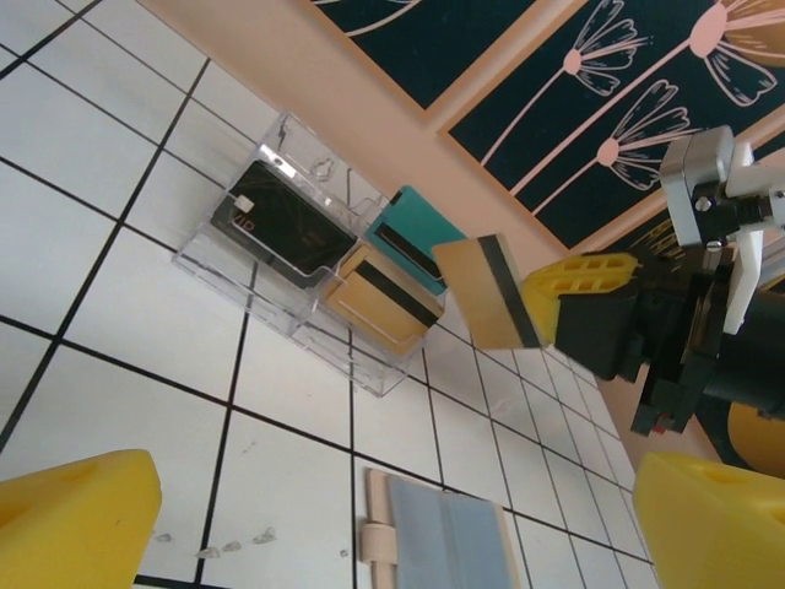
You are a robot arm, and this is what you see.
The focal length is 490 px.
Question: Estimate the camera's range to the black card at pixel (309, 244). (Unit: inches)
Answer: I'd estimate 14 inches.

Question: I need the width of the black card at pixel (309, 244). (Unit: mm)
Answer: That'd be about 57 millimetres.

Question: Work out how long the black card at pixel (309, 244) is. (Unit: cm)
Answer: About 9 centimetres, I think.

